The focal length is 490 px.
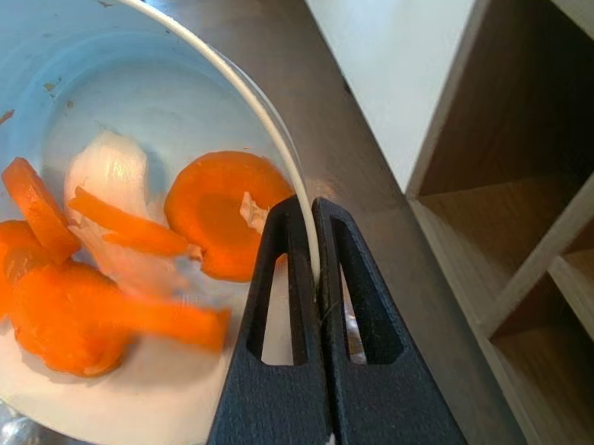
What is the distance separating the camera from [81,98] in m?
0.157

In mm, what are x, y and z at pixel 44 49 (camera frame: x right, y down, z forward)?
(-74, -50, 139)

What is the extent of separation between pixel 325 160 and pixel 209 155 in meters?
0.698

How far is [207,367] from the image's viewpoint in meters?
0.167

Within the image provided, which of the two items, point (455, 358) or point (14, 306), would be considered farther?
point (455, 358)

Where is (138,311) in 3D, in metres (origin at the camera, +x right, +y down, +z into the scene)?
(-0.052, 0.029, 0.156)

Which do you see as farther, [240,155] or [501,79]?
[501,79]

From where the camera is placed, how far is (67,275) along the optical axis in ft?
0.514

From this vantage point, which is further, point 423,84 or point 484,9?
point 423,84

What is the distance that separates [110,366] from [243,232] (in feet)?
0.211

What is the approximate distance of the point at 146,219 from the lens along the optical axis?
0.158 meters

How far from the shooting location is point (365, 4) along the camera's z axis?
69.0 centimetres

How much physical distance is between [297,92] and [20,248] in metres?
0.861

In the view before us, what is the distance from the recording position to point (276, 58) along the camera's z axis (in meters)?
1.023

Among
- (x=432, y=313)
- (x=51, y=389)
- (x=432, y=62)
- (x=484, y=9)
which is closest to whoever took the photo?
(x=51, y=389)

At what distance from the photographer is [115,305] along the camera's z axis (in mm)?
156

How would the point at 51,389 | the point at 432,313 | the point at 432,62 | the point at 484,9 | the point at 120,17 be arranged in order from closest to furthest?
the point at 120,17, the point at 51,389, the point at 484,9, the point at 432,62, the point at 432,313

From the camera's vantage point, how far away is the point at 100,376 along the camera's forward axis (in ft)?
0.534

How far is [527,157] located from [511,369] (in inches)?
9.61

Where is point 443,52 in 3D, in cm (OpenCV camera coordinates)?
(14.5, -16.9, 50.2)

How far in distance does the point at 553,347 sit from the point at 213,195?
43.6cm

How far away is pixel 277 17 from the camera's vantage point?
3.640 ft

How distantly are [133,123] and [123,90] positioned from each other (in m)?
0.011
